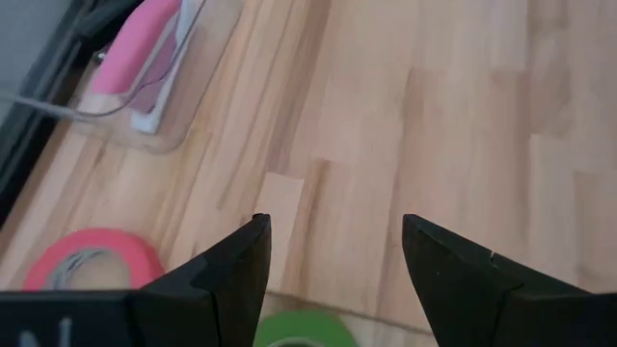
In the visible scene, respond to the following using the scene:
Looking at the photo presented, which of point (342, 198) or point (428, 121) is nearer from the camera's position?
point (342, 198)

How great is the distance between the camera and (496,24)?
0.389 meters

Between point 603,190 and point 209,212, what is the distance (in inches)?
16.21

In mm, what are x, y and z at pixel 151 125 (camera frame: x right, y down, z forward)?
(-174, -56, 340)

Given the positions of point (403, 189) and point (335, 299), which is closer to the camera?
point (335, 299)

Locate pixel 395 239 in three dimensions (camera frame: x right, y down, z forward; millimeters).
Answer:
(85, 63, 311)

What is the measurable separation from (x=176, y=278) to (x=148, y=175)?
310 mm

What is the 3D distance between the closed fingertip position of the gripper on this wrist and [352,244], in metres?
0.209

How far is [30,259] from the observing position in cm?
30.9

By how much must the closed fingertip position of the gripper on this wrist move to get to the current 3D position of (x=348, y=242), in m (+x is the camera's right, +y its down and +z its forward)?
(0.027, 0.046, 0.201)

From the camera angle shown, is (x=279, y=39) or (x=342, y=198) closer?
(x=342, y=198)

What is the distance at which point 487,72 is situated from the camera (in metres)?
0.368

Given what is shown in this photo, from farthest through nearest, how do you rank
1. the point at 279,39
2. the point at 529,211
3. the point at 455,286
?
the point at 279,39
the point at 529,211
the point at 455,286

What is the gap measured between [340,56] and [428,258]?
0.336 metres

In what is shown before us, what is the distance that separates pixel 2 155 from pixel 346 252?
37.2 centimetres

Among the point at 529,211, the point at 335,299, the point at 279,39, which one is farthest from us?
the point at 279,39

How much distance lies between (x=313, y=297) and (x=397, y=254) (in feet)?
0.300

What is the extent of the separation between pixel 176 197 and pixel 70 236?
0.100 m

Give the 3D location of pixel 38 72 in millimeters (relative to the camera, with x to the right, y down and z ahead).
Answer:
(-309, -118, 350)

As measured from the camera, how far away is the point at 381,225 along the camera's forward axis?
31.6 centimetres

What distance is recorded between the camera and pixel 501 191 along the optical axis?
32.4cm

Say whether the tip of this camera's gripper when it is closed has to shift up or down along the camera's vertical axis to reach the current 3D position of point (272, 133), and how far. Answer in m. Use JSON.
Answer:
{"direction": "up", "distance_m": 0.067}

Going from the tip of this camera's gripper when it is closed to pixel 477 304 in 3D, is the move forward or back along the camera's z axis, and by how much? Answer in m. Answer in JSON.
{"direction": "back", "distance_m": 0.043}

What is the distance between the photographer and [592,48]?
0.377 m

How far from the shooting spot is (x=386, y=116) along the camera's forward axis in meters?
0.353

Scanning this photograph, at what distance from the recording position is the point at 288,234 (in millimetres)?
314

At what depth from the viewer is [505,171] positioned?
331 mm
